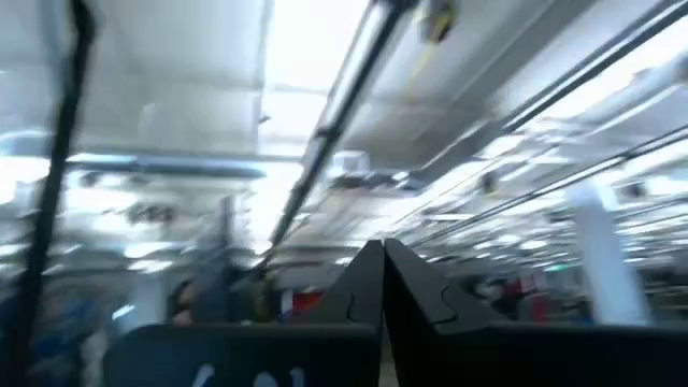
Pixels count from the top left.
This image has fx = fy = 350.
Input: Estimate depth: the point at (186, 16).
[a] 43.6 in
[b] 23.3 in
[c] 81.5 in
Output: c
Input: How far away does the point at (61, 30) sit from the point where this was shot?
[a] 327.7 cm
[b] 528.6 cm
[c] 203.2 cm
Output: c
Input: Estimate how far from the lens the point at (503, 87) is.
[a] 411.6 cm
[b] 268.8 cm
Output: b
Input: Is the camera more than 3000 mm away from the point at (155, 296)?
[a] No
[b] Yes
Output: b
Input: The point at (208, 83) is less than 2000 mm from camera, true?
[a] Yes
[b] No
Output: b
